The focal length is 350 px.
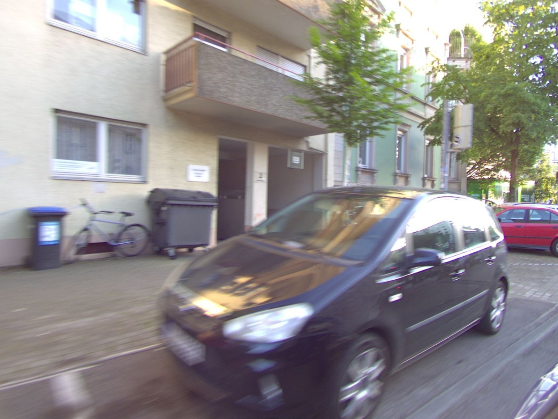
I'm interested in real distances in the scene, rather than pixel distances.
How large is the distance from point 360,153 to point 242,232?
11.5 m

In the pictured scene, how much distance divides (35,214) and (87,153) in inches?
75.6

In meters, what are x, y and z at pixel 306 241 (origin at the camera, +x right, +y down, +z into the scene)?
(0.32, 0.36, 4.07)

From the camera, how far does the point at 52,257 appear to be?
6.02 m

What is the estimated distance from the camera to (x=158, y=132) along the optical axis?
26.0ft

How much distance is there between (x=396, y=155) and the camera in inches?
643

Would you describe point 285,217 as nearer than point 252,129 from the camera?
Yes

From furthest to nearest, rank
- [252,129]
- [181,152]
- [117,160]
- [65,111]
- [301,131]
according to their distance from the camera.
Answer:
[301,131] → [252,129] → [181,152] → [117,160] → [65,111]

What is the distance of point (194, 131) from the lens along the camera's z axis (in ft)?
28.2

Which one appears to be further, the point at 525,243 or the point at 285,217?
the point at 525,243

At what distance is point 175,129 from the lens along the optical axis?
8253mm

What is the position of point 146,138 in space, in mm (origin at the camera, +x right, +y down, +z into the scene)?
(-3004, -1565, 7826)

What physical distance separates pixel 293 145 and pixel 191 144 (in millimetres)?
3727

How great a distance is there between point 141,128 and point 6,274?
13.0ft

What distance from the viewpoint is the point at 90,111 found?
691 centimetres

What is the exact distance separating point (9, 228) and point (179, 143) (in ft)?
12.4

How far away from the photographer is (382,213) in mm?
3274

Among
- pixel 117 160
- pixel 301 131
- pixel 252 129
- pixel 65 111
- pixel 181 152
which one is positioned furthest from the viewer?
pixel 301 131

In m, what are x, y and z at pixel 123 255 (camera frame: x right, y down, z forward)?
(-3.32, 0.94, 7.39)

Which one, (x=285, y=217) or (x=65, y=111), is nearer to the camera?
(x=285, y=217)

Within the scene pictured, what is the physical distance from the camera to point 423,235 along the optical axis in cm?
327

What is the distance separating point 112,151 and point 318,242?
558 cm

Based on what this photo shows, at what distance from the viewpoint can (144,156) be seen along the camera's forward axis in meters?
7.87
